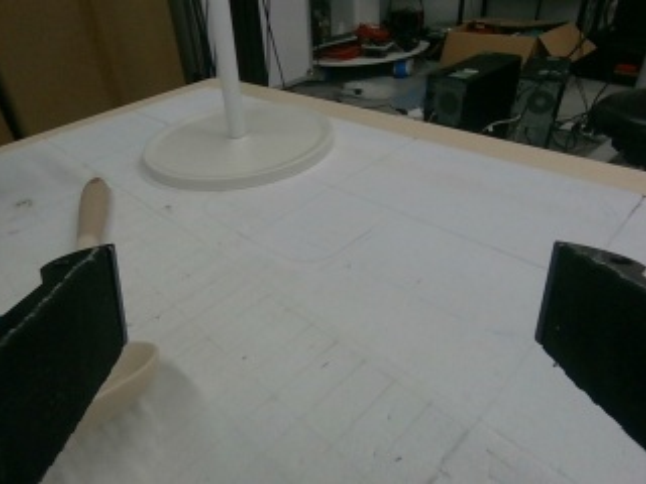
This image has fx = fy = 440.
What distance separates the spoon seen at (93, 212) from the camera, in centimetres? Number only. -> 35.4
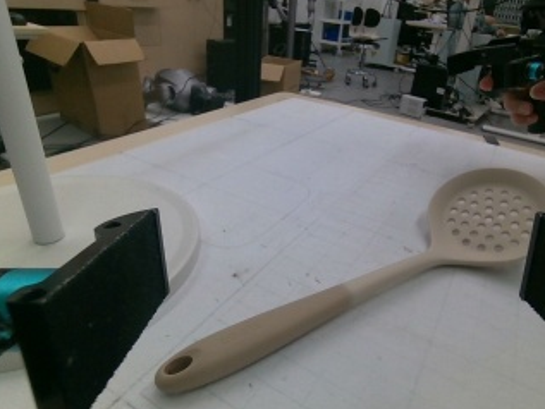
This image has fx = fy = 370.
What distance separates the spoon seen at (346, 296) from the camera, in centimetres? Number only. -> 24.1
